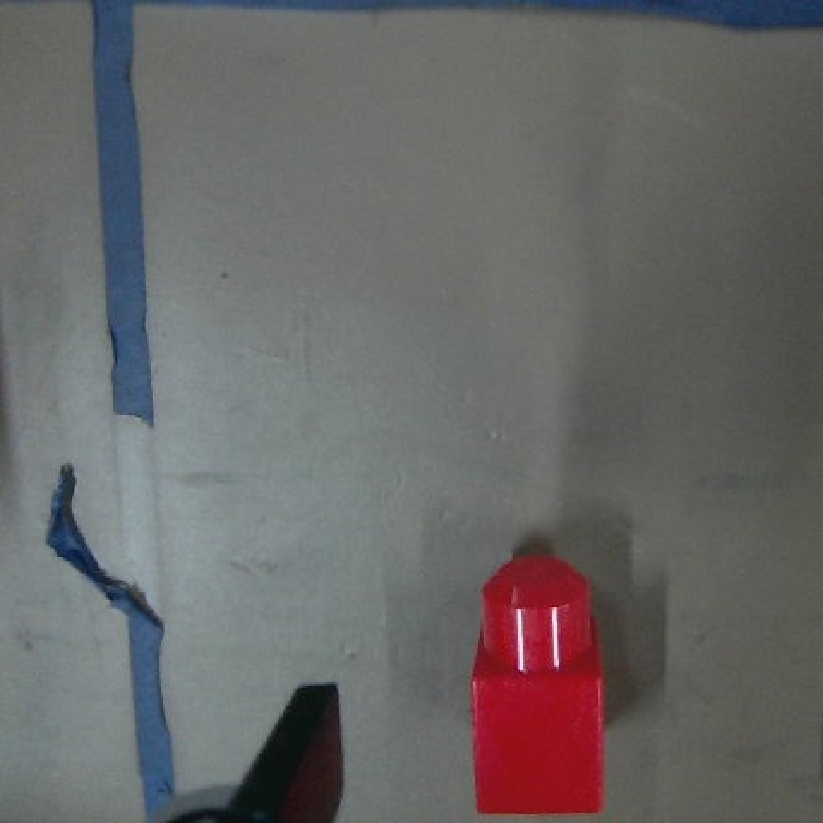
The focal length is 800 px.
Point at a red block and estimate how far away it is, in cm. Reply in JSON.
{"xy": [537, 686], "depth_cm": 18.6}
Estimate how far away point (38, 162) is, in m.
0.191
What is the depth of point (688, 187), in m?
0.187
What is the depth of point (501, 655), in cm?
19.2
